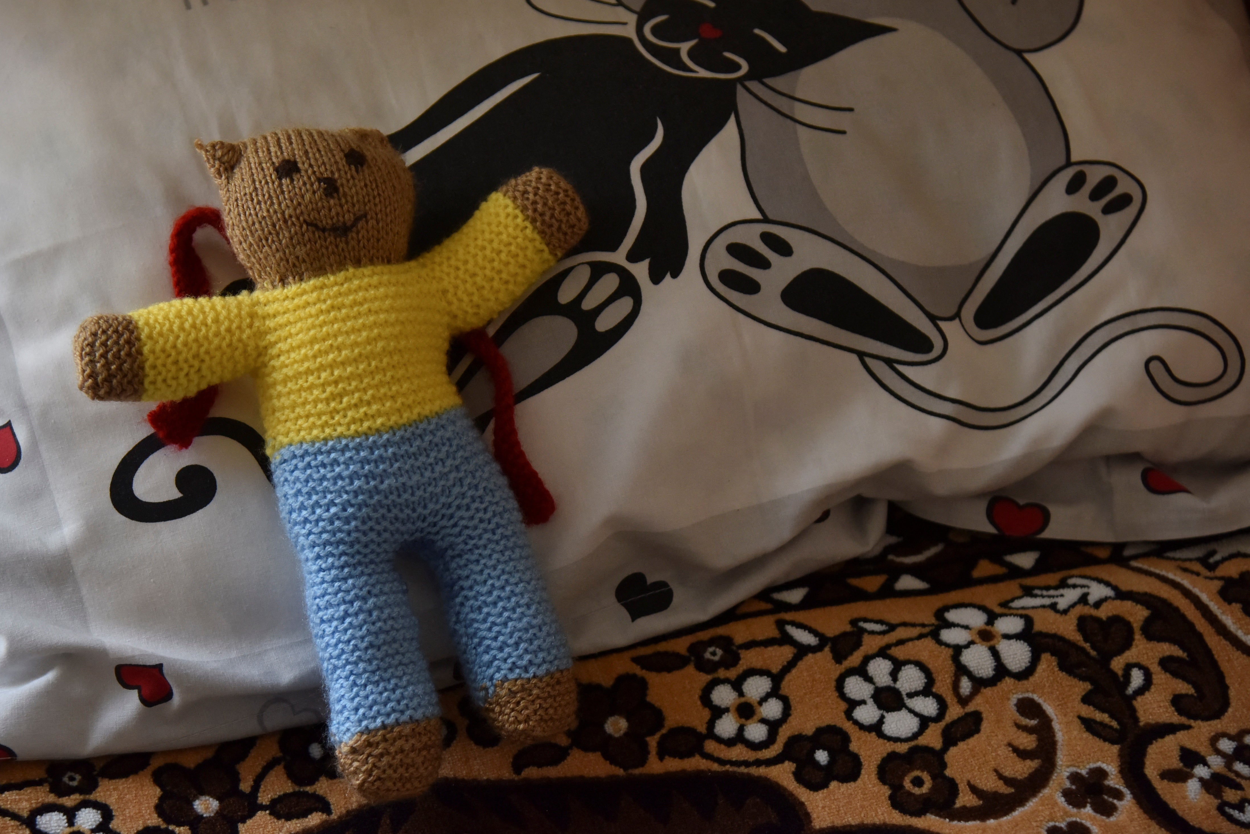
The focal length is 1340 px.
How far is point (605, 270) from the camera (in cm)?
63.2
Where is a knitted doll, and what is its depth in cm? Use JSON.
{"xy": [369, 424], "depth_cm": 55.9}
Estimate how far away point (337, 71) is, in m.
0.662
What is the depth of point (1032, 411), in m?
0.636
